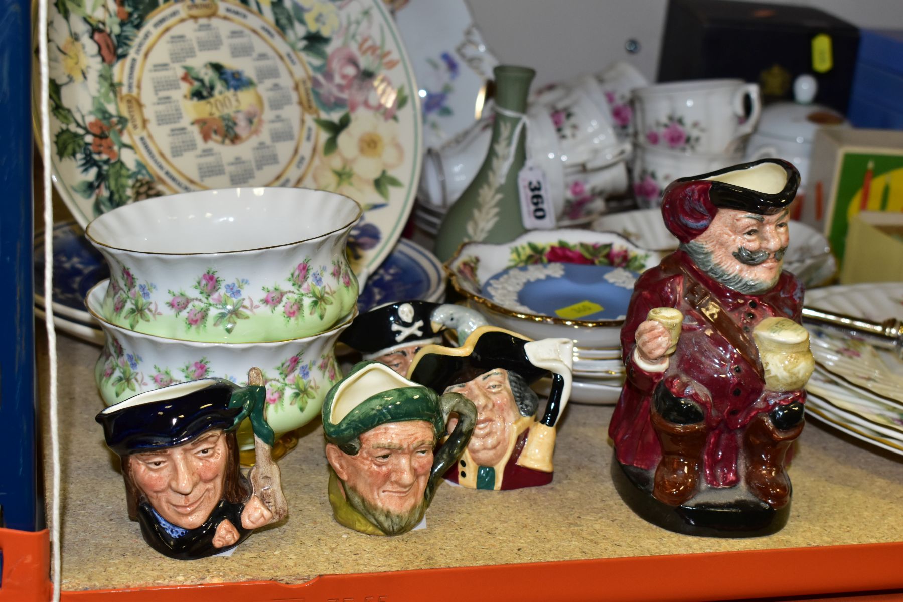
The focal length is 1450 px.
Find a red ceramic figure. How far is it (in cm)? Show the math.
Location: (714, 359)
Edge pixels: (695, 533), (736, 167)
Size in pixels = √((736 − 695)² + (533 − 167)²) = 368 px
Actual size ≈ 20.6 cm
Depth = focal length × actual size / size in pixels = 1450 × 20.6 / 368 = 81.2 cm
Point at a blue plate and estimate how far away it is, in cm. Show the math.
Location: (564, 291)
Edge pixels: (482, 287), (632, 292)
Size in pixels = √((632 − 482)² + (292 − 287)²) = 150 px
Actual size ≈ 10.2 cm
Depth = focal length × actual size / size in pixels = 1450 × 10.2 / 150 = 98.6 cm
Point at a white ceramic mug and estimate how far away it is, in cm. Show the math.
Location: (697, 115)
Edge pixels: (636, 117), (760, 112)
Size in pixels = √((760 − 636)² + (117 − 112)²) = 124 px
Actual size ≈ 10.4 cm
Depth = focal length × actual size / size in pixels = 1450 × 10.4 / 124 = 121.6 cm
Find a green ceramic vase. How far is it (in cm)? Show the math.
Location: (493, 175)
Edge pixels: (446, 260), (523, 67)
Size in pixels = √((523 − 446)² + (260 − 67)²) = 208 px
Actual size ≈ 15.9 cm
Depth = focal length × actual size / size in pixels = 1450 × 15.9 / 208 = 110.8 cm
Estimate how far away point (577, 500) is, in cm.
86.1
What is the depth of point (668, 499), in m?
0.825
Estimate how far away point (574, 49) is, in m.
1.457
